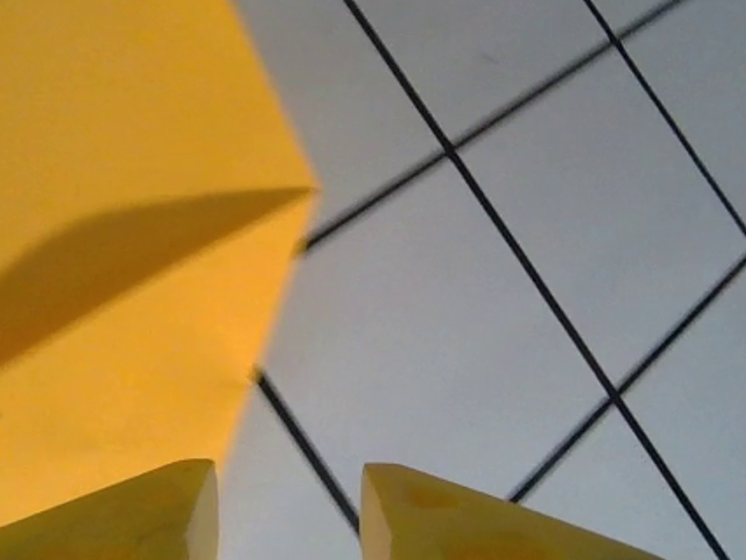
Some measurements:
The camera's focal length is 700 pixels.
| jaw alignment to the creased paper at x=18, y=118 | 5.7 cm left and 3.1 cm up |
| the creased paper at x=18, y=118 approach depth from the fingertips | 7.4 cm |
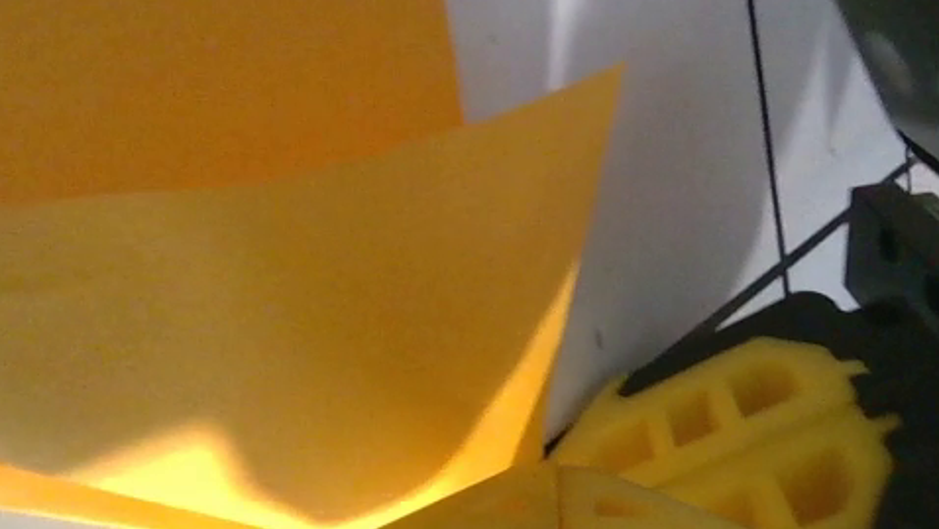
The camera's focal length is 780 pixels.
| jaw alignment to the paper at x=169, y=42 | 4.2 cm left and 5.2 cm up |
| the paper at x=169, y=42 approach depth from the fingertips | 1.7 cm |
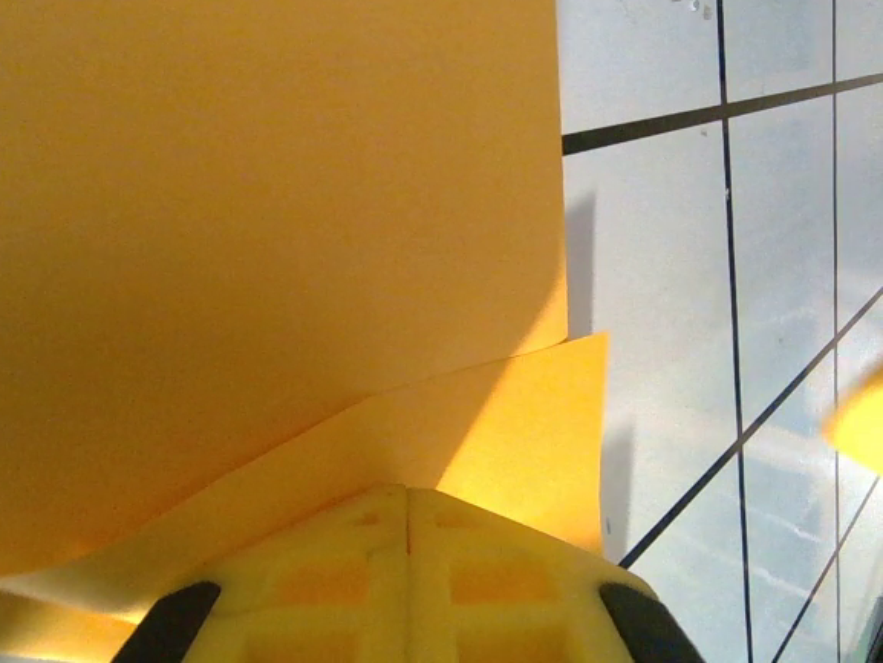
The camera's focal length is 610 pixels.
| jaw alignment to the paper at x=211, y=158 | 2.2 cm left and 5.6 cm up |
